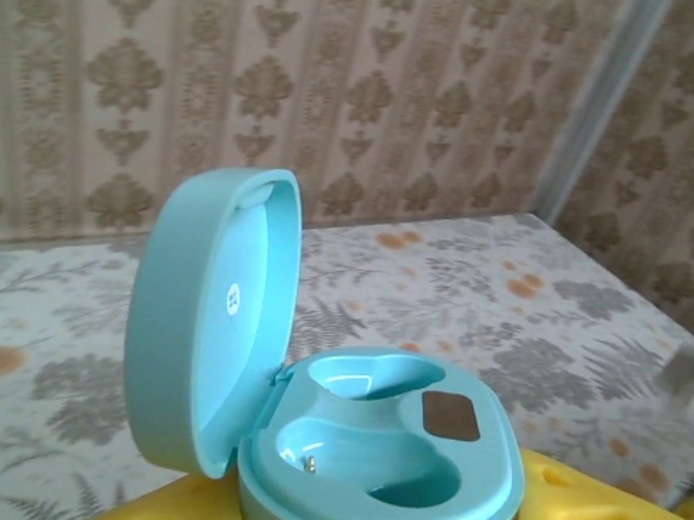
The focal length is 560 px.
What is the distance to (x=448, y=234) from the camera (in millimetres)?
802

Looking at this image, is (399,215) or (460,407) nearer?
(460,407)

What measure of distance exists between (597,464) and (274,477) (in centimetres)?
51.5

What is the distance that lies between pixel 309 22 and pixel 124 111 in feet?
0.689

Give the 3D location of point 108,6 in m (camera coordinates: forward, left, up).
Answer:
(0.498, 0.207, 0.220)

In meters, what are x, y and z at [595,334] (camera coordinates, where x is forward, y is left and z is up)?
(0.681, -0.311, -0.093)

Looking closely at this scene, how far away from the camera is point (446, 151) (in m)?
0.813

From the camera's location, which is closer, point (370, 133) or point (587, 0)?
point (370, 133)

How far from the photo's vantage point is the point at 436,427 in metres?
0.081

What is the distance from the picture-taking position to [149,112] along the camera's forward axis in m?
0.569

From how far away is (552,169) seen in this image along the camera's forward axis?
3.149ft

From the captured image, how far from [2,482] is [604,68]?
0.921m

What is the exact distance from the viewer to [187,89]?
22.59 inches

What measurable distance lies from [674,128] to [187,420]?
92.3 cm

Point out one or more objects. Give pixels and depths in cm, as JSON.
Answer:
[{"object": "charging case", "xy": [334, 424], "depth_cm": 8.1}]

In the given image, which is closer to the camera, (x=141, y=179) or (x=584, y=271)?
(x=141, y=179)

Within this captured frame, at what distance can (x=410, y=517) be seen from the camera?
0.061 meters

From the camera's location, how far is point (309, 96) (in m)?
0.648
